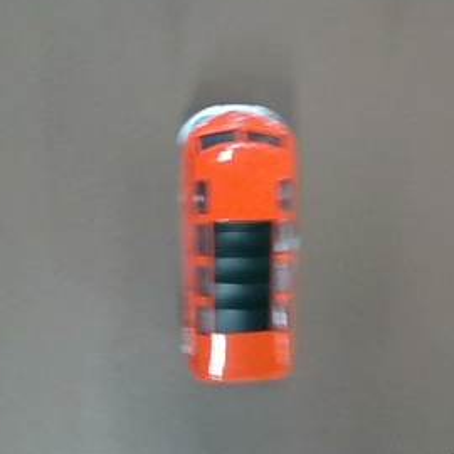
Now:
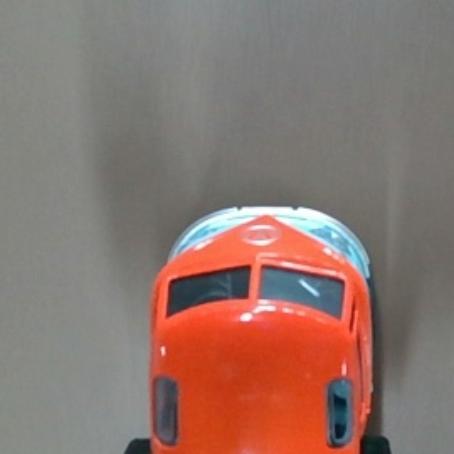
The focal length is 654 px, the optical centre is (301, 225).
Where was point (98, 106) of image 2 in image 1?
[115, 365]
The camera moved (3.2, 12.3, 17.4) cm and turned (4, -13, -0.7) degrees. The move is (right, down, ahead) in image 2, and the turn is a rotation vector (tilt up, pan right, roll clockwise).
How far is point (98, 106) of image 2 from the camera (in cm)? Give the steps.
Same point in image 1: (115, 365)
Lens distortion: small
With the camera's turn undone = (115, 365) rotated by (-4, 13, 0.7) degrees = (264, 406)
Disparity in y = 406 - 106 = 300 px
Pixels from centre = 406 - 225 = 181 px
Depth = (focal length × move down - pixels from centre × move ahead) / disparity = (654 × 12.3 - 181 × 17.4) / 300 = (8044.2 - 3149.4) / 300 = 4894.8 / 300 = 16.3 cm
